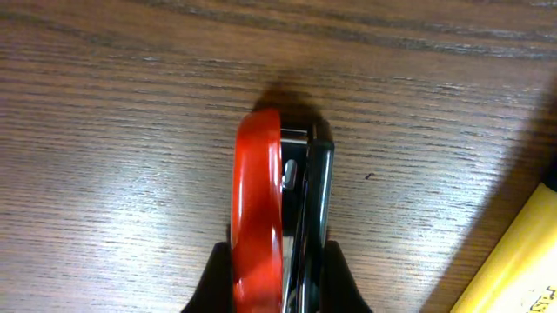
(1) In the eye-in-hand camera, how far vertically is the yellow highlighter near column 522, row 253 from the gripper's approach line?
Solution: Up 10 mm.
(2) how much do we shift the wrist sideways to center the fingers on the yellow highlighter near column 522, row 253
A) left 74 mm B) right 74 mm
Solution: B
